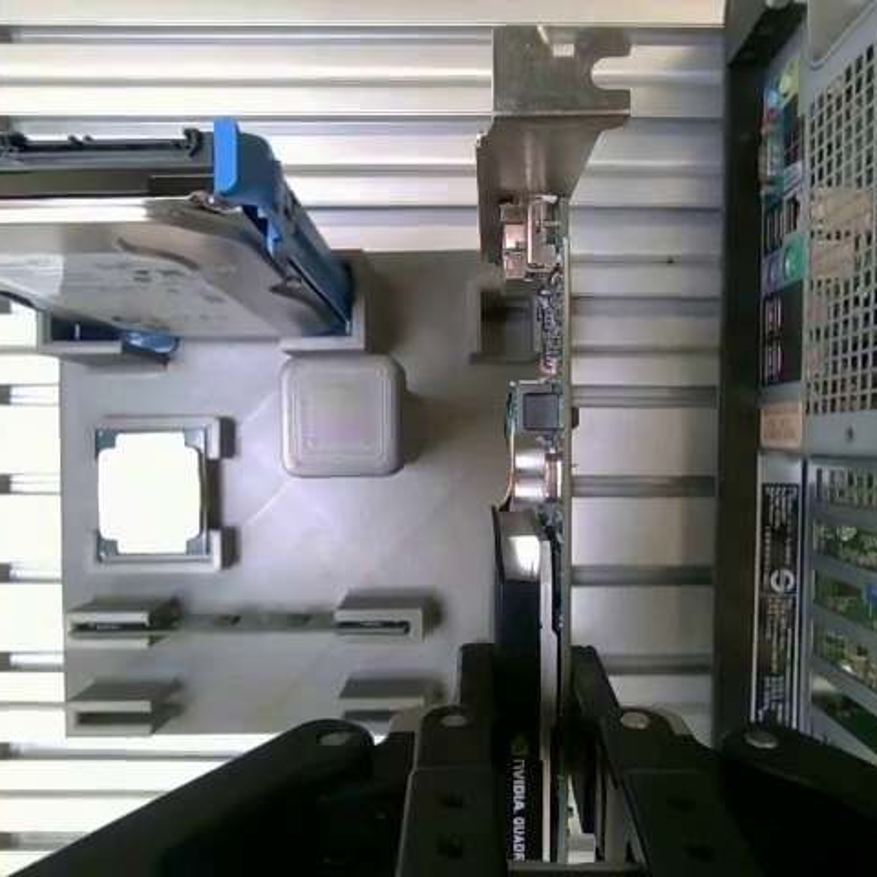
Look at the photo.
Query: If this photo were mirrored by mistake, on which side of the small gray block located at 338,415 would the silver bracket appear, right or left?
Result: Left.
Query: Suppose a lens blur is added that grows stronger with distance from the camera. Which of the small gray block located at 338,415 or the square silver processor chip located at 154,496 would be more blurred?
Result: The square silver processor chip.
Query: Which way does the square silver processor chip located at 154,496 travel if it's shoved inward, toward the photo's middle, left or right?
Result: Right.
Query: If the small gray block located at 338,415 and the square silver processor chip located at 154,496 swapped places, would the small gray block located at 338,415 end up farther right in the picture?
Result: No.
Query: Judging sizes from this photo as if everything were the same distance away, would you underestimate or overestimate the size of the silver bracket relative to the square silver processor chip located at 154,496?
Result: Overestimate.
